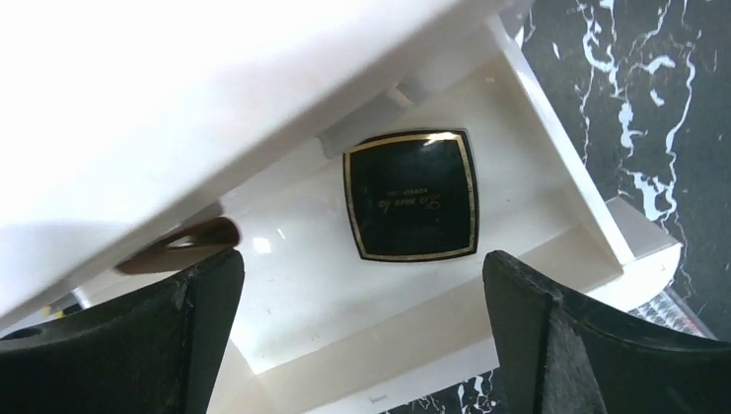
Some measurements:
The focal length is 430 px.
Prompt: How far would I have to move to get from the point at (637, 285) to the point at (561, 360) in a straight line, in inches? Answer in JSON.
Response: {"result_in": 3.5}

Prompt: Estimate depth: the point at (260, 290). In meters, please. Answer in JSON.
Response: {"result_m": 0.278}

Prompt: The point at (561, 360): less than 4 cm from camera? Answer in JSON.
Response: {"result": false}

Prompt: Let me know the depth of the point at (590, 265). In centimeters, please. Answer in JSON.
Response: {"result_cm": 17.5}

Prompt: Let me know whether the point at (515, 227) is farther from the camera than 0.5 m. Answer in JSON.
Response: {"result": false}

